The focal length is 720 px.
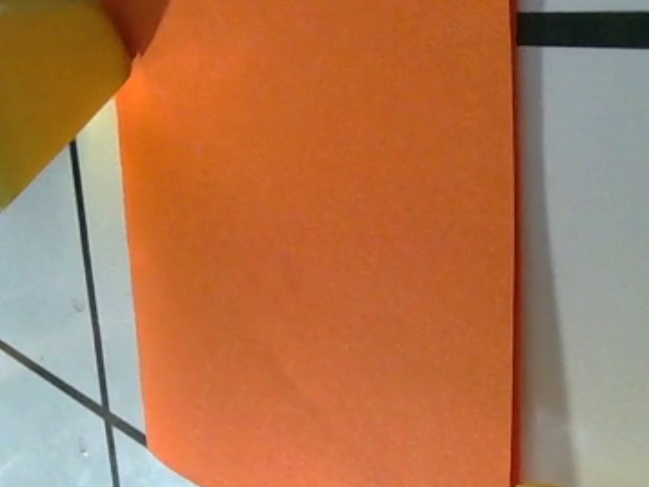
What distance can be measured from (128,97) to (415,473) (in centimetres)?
9.4

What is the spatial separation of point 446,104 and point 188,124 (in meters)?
0.058

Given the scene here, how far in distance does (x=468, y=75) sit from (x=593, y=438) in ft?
0.166

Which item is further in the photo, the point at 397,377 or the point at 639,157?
the point at 397,377

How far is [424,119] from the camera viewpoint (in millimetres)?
100

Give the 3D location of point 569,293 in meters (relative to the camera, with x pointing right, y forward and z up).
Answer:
(0.031, 0.090, -0.006)

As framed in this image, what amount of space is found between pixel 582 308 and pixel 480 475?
0.108 ft

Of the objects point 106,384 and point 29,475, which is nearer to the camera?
point 106,384

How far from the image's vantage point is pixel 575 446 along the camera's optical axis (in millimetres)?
94

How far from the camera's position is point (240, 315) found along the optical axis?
137mm

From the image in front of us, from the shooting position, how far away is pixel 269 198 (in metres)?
0.126

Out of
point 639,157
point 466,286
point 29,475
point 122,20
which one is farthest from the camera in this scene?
point 29,475

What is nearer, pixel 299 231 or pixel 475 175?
pixel 475 175

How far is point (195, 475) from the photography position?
16.0cm

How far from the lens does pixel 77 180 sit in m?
0.178

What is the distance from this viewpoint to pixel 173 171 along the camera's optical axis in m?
0.144

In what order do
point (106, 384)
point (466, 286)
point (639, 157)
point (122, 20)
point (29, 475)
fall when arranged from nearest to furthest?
1. point (639, 157)
2. point (466, 286)
3. point (122, 20)
4. point (106, 384)
5. point (29, 475)

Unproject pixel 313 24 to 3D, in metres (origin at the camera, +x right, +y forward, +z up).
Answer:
(-0.002, 0.111, 0.033)

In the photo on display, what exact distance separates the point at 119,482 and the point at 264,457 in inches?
3.16

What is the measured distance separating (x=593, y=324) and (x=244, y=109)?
6.9 centimetres

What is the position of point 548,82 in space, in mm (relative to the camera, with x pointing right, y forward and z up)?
(27, 86, 20)

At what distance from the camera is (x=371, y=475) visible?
0.122 meters

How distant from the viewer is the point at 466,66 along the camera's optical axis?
0.307ft
